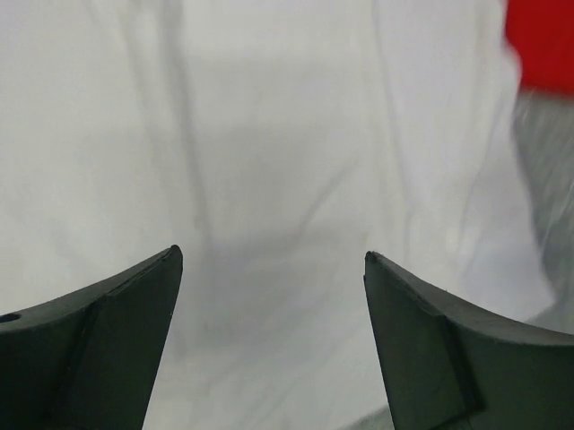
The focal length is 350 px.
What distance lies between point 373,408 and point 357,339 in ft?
0.225

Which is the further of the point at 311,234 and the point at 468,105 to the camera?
the point at 468,105

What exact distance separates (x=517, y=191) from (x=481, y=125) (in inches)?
3.77

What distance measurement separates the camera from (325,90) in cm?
31.0

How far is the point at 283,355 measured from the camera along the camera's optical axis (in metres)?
0.286

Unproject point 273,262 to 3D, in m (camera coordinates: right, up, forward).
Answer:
(-0.010, -0.037, 0.284)

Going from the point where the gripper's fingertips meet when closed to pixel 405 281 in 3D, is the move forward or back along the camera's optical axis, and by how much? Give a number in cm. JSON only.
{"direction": "back", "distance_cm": 4.3}

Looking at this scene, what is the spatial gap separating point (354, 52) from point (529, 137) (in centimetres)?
26.7

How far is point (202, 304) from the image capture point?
0.260 metres

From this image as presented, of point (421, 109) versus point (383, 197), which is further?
point (421, 109)

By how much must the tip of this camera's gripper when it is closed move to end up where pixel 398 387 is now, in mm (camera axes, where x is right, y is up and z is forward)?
(40, -33, -45)

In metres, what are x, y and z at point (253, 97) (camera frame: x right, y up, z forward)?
(-0.026, 0.097, 0.282)

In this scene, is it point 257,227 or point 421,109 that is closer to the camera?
point 257,227

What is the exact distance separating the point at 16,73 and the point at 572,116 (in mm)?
616

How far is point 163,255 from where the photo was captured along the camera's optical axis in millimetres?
132

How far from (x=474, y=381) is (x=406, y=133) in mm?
319

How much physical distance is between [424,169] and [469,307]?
0.294 metres

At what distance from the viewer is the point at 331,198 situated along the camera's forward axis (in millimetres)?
309

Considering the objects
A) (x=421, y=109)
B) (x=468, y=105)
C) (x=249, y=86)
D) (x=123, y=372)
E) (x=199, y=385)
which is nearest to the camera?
(x=123, y=372)

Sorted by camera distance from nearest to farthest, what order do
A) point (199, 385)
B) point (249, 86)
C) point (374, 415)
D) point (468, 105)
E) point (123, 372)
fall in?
1. point (123, 372)
2. point (199, 385)
3. point (249, 86)
4. point (374, 415)
5. point (468, 105)

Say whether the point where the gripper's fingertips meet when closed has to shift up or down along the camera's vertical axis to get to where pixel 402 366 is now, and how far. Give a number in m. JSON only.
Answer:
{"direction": "down", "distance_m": 0.026}

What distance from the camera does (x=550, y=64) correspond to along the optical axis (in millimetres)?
424

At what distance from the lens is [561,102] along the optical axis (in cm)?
46.2

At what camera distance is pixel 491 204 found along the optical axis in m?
0.397

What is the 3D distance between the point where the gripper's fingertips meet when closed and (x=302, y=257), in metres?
0.149

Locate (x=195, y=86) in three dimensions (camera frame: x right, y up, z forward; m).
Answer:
(-0.068, 0.099, 0.263)

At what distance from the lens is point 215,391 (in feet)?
0.861
